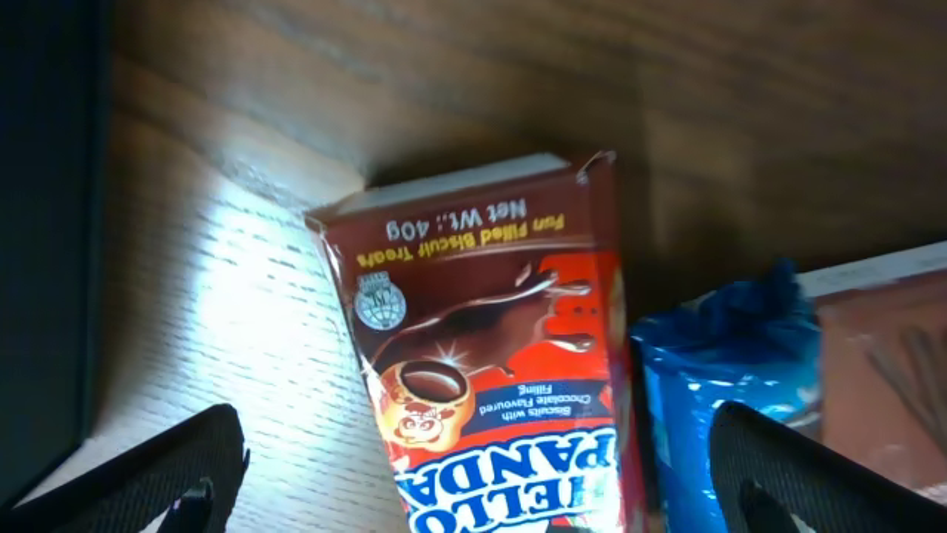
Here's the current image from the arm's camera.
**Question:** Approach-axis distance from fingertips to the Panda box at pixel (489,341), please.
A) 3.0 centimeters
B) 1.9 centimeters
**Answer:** B

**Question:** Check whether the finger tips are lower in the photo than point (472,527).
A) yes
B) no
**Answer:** B

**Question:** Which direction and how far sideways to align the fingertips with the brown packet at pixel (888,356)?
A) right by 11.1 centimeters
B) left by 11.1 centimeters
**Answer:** A

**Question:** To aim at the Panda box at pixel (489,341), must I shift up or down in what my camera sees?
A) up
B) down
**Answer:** A

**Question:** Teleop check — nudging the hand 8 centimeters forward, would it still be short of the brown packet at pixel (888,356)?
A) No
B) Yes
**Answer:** A

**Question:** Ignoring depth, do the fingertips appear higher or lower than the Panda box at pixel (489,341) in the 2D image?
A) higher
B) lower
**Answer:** B

